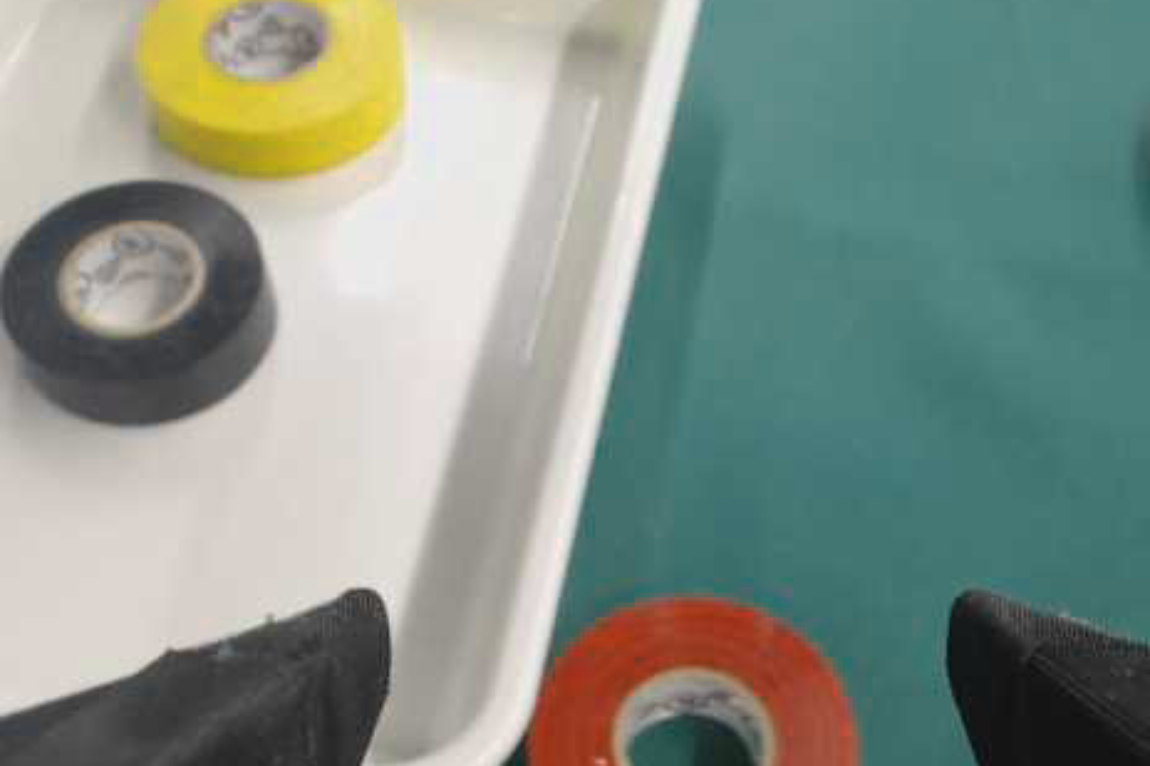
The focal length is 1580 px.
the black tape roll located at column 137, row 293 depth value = 16.6 in
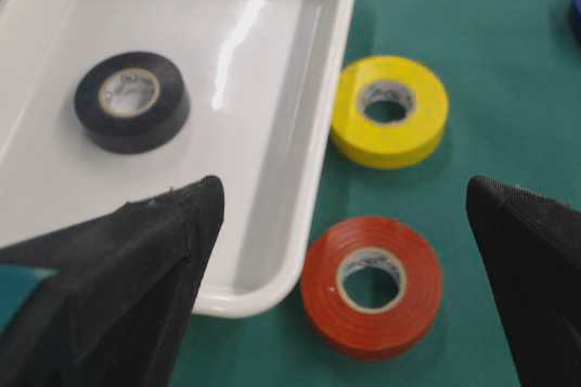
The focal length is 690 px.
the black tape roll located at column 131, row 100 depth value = 16.5 in
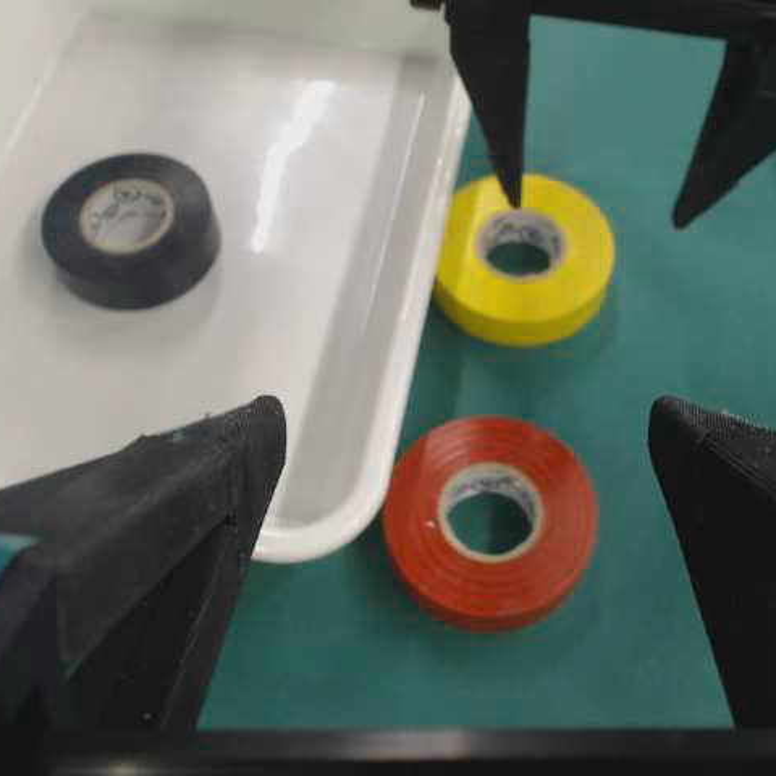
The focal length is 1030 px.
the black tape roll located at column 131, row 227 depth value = 16.6 in
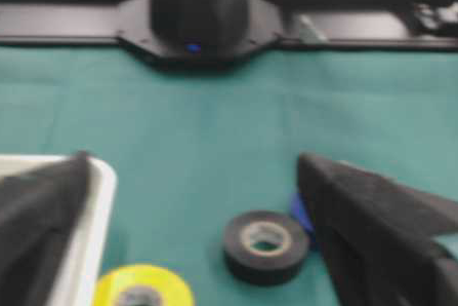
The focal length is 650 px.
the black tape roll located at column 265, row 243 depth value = 20.9 in
